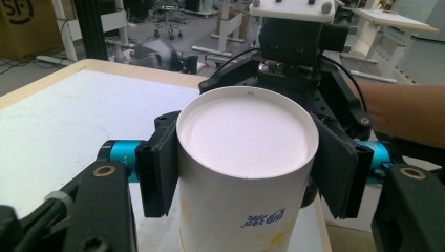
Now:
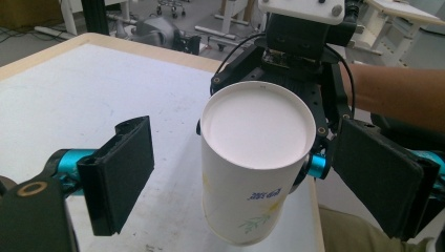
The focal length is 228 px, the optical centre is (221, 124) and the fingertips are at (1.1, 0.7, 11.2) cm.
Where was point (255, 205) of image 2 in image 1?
[252, 235]
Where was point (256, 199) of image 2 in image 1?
[253, 225]
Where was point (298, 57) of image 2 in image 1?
[294, 66]
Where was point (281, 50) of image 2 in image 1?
[276, 60]
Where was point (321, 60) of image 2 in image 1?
[319, 69]
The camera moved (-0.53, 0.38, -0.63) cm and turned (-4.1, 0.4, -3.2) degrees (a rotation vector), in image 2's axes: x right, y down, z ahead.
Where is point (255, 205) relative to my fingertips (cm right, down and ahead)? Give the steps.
Match in image 1: (252, 235)
Lens distortion: small, but the point shifts too little to triangulate reliably
Depth ≈ 12.0 cm
Right of the camera = (x − centre x) × depth ÷ focal length = (255 − 221) × 12.0 ÷ 228 = 1.8 cm
Down from the camera = (y − centre y) × depth ÷ focal length = (205 − 124) × 12.0 ÷ 228 = 4.3 cm
Offset = (right, down, depth) − fingertips = (1.8, 4.3, 12.0) − (1.1, 0.7, 11.2) = (0.7, 3.6, 0.8) cm
Would closing now pinch that exact spot? no
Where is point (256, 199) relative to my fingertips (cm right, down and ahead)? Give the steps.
Match in image 1: (253, 225)
Lens distortion: small, but the point shifts too little to triangulate reliably
Depth ≈ 11.5 cm
Right of the camera = (x − centre x) × depth ÷ focal length = (256 − 221) × 11.5 ÷ 228 = 1.8 cm
Down from the camera = (y − centre y) × depth ÷ focal length = (199 − 124) × 11.5 ÷ 228 = 3.8 cm
Offset = (right, down, depth) − fingertips = (1.8, 3.8, 11.5) − (1.1, 0.7, 11.2) = (0.7, 3.1, 0.3) cm
Would closing now pinch that exact spot? no
